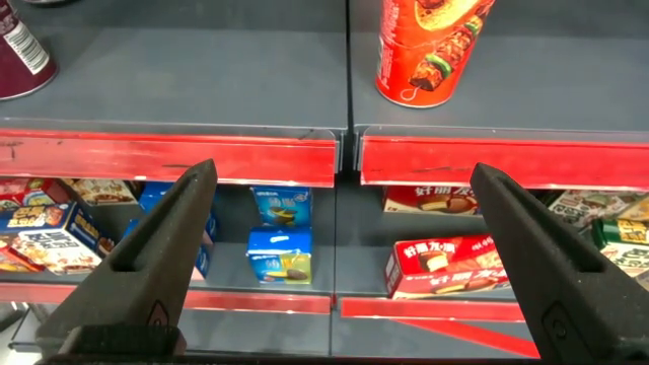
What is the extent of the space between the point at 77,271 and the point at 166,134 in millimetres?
481

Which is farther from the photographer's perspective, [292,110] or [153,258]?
[292,110]

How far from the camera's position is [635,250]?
1.496 ft

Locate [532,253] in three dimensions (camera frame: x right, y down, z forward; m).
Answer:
(0.056, 0.019, 0.087)

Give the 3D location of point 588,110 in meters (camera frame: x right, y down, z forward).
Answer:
(0.206, -0.056, 0.255)

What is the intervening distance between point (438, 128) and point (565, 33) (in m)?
0.19

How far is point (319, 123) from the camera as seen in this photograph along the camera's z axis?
0.833 ft

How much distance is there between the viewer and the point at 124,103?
0.895 feet

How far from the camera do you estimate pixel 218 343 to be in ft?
2.68

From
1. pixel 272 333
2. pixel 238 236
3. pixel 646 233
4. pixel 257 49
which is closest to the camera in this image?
pixel 257 49

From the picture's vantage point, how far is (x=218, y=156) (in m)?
0.26

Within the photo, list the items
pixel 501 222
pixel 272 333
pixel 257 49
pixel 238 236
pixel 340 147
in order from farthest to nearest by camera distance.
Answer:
pixel 272 333 > pixel 238 236 > pixel 257 49 > pixel 340 147 > pixel 501 222

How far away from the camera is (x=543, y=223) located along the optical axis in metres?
0.09

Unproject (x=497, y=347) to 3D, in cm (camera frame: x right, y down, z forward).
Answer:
(43.0, 41.0, 81.2)

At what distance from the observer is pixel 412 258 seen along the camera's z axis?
1.610 feet

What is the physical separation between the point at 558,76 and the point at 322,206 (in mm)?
450

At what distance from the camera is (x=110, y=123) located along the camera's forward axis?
0.26m

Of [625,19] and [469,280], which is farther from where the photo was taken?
[469,280]

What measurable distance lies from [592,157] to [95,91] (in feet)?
1.32

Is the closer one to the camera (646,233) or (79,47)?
(79,47)

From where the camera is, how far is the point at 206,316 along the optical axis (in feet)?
2.73

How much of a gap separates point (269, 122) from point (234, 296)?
40.3cm

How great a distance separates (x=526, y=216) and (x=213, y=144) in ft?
0.71
